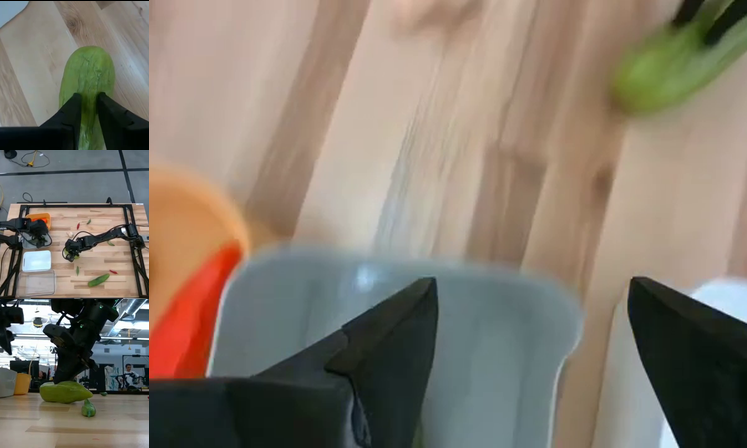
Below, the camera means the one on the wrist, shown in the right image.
Where along the depth axis is the carrot at (180, 316), counting from the camera? Tell me briefly.
=> The depth is 19.7 cm.
What's the lateral misalignment of the carrot at (180, 316) relative to the jaws? Tell me briefly.
=> Should be 16.6 cm left.
In this wrist-cam shot, should you move up or down to point straight at the carrot at (180, 316)? Tell me briefly.
=> Go down.
